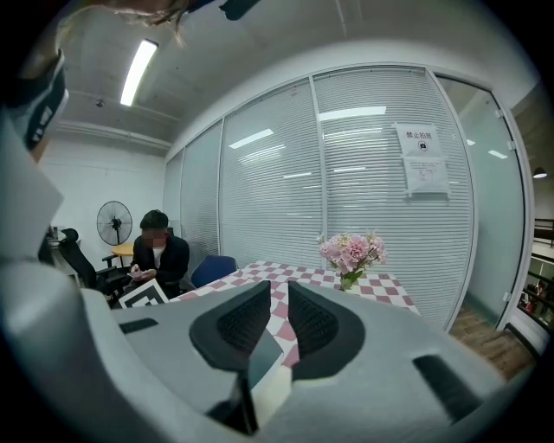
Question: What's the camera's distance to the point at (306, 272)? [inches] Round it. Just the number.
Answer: 32

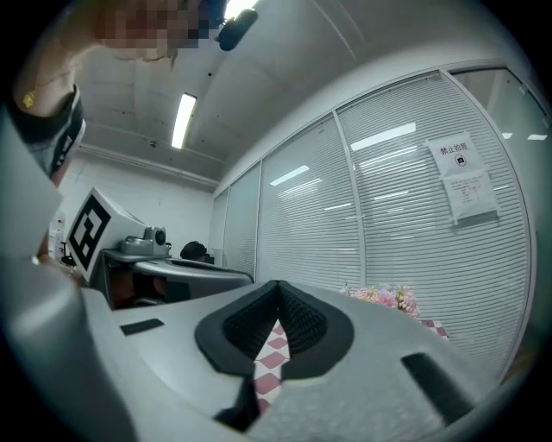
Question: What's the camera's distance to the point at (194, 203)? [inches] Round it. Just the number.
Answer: 121

